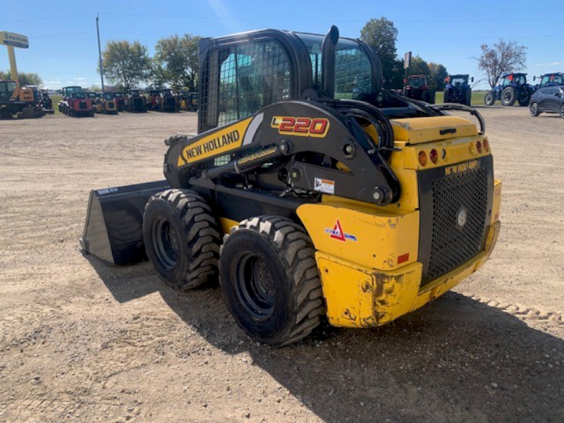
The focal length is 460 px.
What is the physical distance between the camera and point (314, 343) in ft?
11.5

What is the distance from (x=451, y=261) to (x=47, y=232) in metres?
5.35

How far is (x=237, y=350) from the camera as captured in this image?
11.3 feet

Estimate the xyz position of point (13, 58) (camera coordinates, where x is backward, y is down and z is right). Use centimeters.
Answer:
(-3944, -1316, -2320)

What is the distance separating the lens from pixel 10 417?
2775mm

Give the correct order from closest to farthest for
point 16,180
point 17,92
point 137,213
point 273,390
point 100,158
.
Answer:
point 273,390 < point 137,213 < point 16,180 < point 100,158 < point 17,92

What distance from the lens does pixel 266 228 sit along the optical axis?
3209 mm

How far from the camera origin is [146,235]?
4605 millimetres

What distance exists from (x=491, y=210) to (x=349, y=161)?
1479mm

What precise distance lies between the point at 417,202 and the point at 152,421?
2.09m

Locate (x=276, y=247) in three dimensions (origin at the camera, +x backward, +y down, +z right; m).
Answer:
(-3.11, 0.25, -0.04)

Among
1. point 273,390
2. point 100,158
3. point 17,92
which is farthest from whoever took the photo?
point 17,92

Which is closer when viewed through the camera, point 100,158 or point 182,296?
point 182,296

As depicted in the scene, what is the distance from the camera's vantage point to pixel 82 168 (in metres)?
11.6

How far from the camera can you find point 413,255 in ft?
9.58

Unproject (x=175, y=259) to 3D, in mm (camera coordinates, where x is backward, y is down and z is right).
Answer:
(-4605, 479, -1069)

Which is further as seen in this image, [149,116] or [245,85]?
[149,116]

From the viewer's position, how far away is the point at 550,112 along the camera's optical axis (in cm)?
2375

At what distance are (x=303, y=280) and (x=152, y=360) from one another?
1.27 meters

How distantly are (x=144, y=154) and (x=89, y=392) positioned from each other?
1190 centimetres

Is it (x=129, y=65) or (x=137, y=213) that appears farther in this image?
(x=129, y=65)

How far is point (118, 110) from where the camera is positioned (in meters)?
37.4

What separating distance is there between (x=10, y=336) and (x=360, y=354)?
274 centimetres
